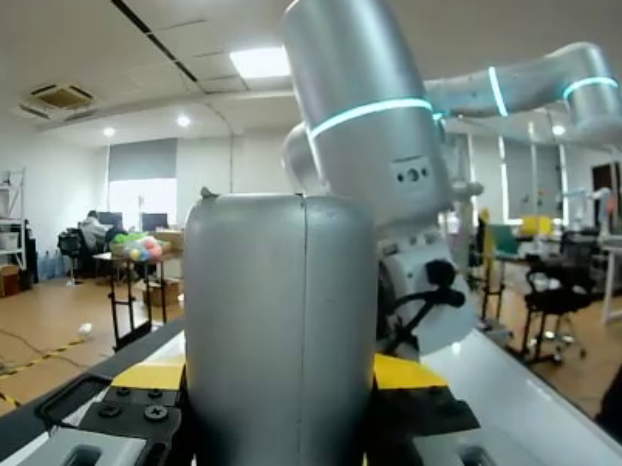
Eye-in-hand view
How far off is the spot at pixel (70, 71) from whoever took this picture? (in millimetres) 2430 mm.
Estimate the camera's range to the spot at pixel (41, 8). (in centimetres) 133.3 cm.
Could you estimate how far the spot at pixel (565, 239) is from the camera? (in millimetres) 2210 mm.
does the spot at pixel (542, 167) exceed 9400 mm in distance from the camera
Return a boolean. False
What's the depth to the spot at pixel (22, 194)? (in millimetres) 3320 mm.
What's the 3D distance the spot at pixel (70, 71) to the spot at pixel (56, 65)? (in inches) 8.4 in.
